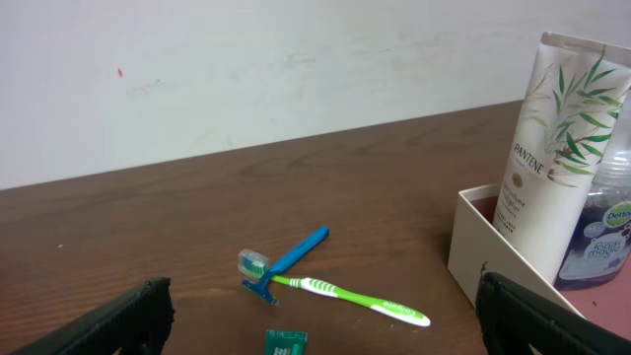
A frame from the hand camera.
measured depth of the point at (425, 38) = 571 millimetres.
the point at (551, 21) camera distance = 598 millimetres.
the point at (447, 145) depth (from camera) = 534 millimetres.
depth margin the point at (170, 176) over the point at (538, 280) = 355 millimetres.
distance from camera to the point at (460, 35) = 579 millimetres.
